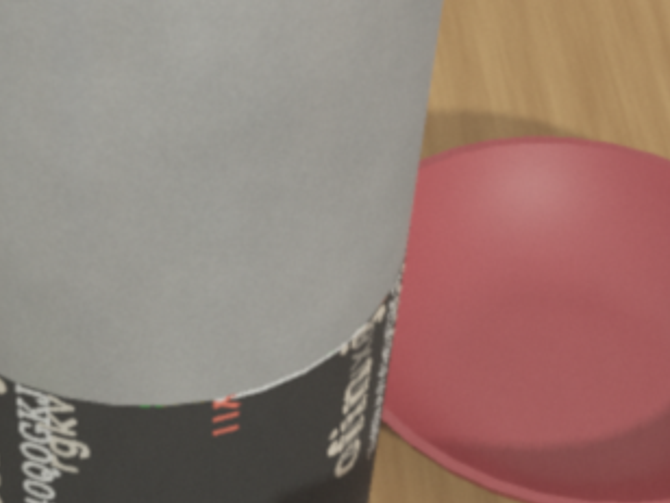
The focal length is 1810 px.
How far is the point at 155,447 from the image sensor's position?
0.28 m

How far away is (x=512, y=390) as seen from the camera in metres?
0.48

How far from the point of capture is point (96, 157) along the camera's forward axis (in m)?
0.23

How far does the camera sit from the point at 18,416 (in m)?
0.28

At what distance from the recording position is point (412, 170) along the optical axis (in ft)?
0.91

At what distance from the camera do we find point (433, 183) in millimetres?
503

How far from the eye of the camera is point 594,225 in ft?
1.68

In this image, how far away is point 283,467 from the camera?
11.56 inches
